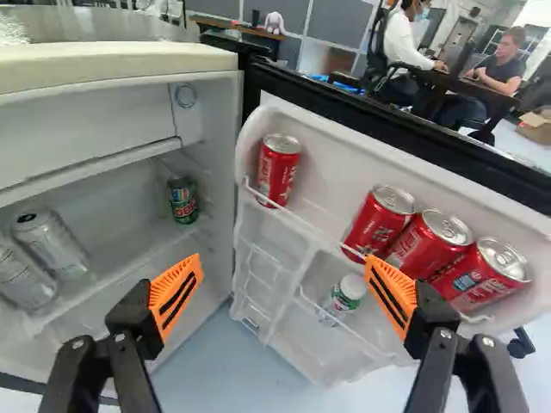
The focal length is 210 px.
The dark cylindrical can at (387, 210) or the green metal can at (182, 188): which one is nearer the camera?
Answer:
the dark cylindrical can
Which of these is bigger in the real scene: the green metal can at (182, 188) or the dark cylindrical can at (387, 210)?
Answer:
the green metal can
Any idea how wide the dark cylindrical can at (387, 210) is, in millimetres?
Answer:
about 50 mm
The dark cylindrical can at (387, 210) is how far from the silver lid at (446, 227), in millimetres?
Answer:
about 62 mm
